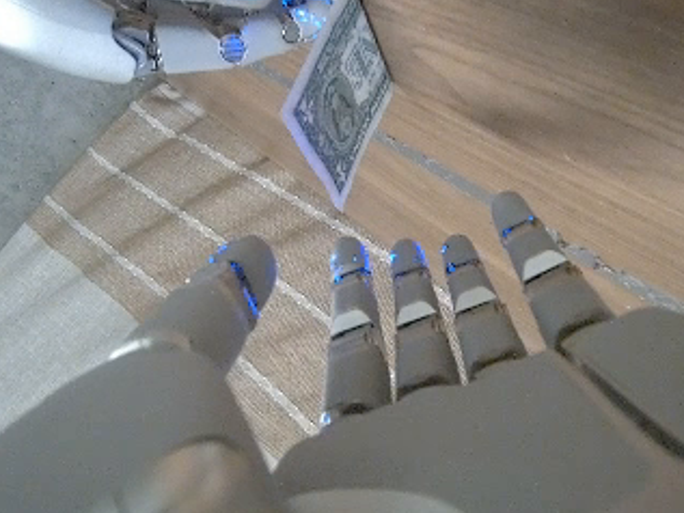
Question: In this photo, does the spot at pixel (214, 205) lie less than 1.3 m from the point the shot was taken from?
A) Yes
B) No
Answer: A

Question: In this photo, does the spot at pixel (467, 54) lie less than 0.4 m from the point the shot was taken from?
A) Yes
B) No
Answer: A

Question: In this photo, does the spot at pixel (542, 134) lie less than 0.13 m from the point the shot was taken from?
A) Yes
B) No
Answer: B

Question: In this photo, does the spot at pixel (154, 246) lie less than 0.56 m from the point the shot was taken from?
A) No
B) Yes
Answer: A

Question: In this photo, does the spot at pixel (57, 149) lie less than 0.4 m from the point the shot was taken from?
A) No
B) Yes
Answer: A

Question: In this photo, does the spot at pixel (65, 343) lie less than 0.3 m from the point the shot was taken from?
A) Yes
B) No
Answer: B

